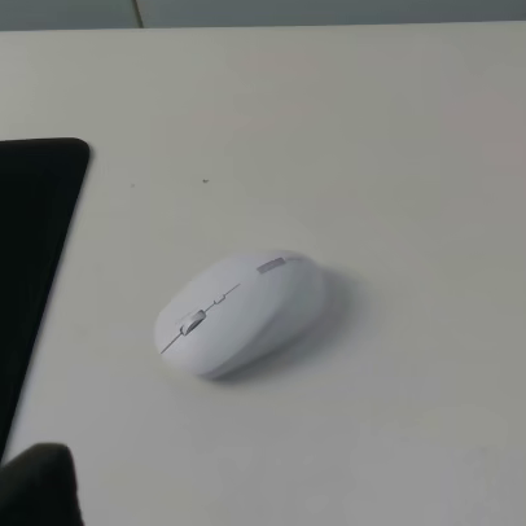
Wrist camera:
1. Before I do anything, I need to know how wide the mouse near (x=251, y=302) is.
It measures about 6.1 centimeters.
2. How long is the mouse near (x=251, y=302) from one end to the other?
I make the mouse near (x=251, y=302) about 10.1 centimeters.
